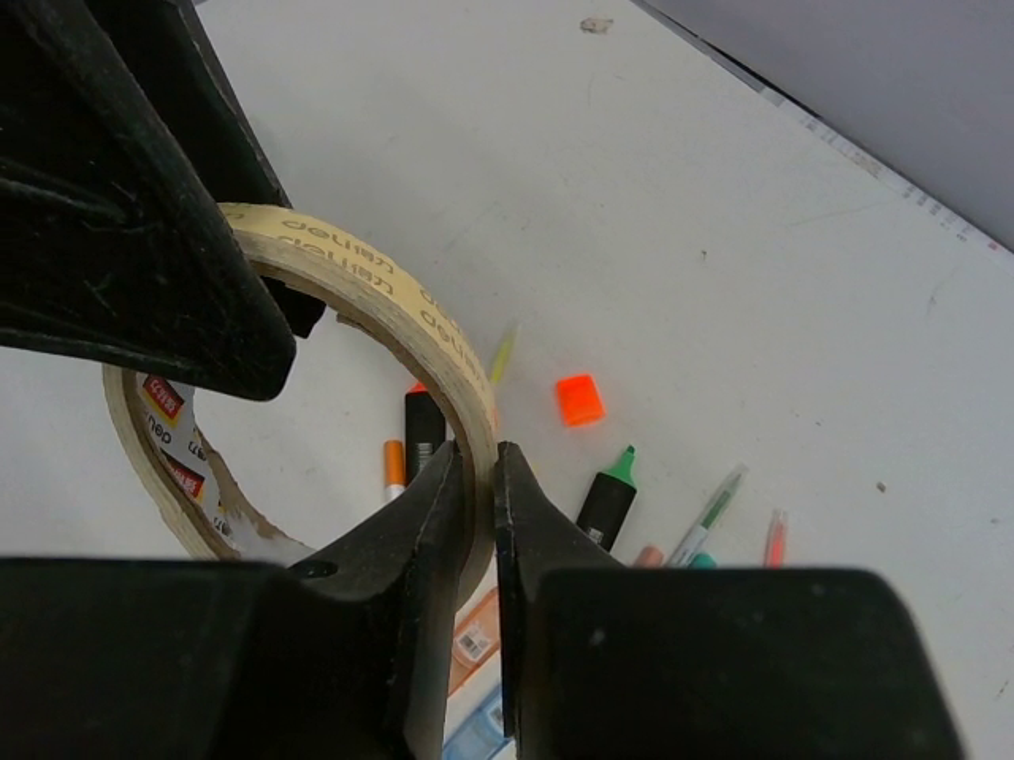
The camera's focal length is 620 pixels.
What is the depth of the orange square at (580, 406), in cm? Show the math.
Actual size ≈ 3.4 cm
Edges: (573, 376), (585, 423)
Size in pixels = √((585 - 573)² + (423 - 376)²) = 49 px
Distance from the camera = focal length × actual size / size in pixels = 620 × 3.4 / 49 = 43.0 cm
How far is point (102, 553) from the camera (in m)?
0.384
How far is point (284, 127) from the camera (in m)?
0.524
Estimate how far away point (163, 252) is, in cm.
9.4
